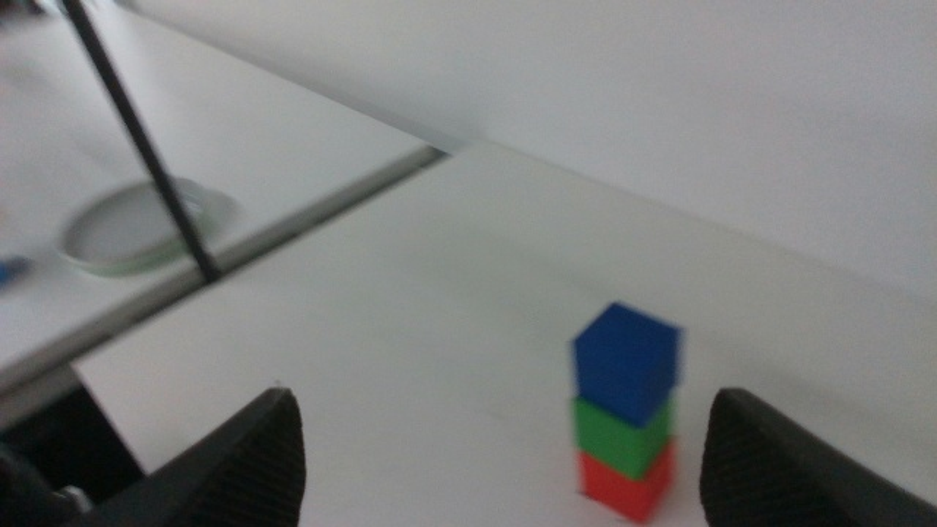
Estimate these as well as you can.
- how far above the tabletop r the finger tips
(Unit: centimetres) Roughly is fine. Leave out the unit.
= 35
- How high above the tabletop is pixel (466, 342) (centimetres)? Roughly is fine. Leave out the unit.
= 0
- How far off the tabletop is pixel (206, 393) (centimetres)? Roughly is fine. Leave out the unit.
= 0
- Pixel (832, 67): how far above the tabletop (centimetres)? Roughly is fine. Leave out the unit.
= 21
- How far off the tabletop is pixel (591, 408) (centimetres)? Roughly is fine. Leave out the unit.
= 10
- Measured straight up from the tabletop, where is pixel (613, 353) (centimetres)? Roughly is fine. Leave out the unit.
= 15
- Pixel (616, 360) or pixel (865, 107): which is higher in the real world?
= pixel (865, 107)
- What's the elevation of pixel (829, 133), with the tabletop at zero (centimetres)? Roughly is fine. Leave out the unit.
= 15
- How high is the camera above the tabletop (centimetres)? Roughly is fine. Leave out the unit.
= 45
